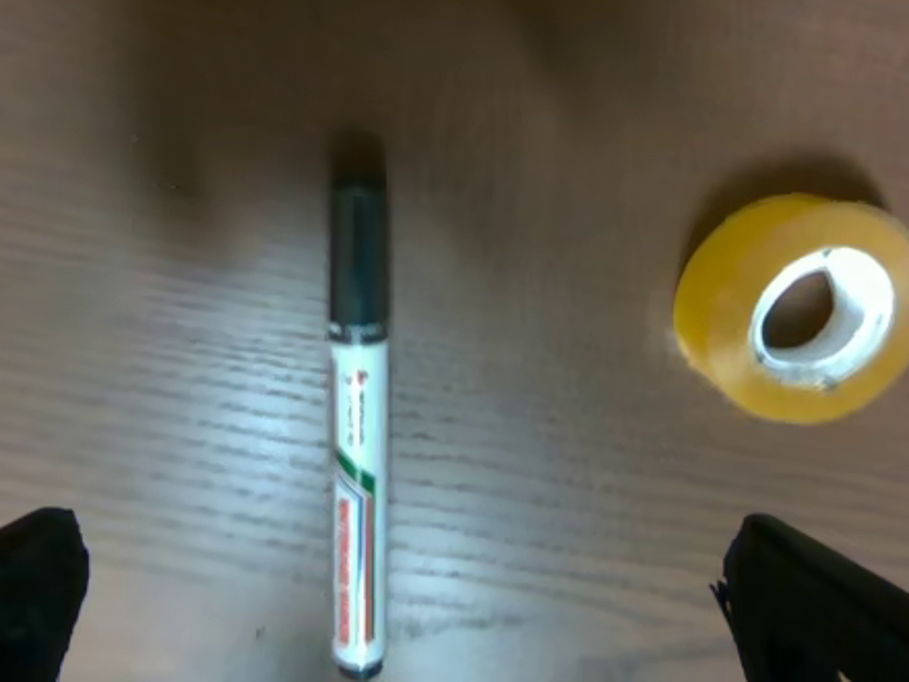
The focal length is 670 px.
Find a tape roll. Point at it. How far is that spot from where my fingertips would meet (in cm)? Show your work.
Where the fingertips would meet: pixel (393, 549), depth ≈ 9.5 cm
Tape roll: pixel (796, 236), depth ≈ 15.5 cm
Ahead = object depth - fingertip depth = 15.5 - 9.5 = 6.0 cm
Right of the fingertips ≈ 9.3 cm
Down from the fingertips ≈ -5.1 cm
Straight-line distance = √(ahead² + right² + down²) = √(6.0² + 9.3² + (-5.1)²) = 12.2 cm
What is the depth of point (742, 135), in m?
0.164
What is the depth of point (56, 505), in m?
0.179
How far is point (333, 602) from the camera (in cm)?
18.1
